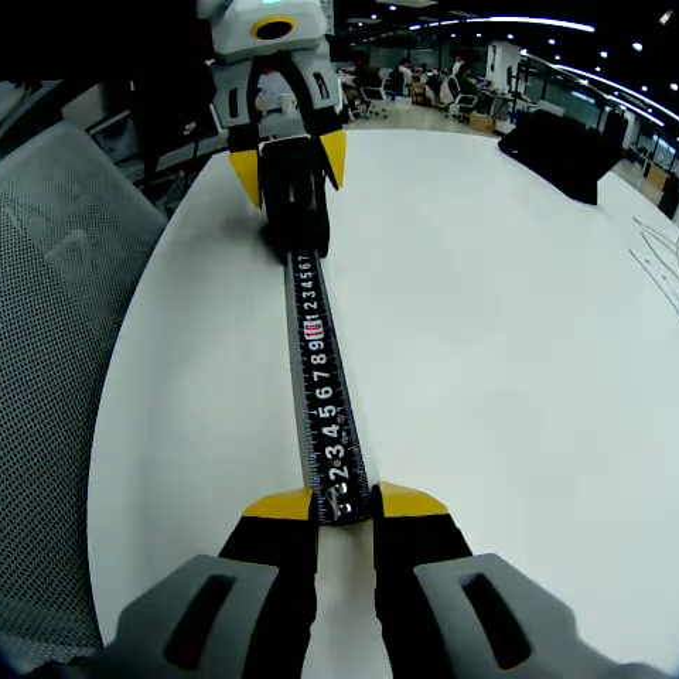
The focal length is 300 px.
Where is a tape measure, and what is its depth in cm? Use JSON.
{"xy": [330, 442], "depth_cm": 13.2}
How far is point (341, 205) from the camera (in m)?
0.274
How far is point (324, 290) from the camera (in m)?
0.189
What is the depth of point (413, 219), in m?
0.253
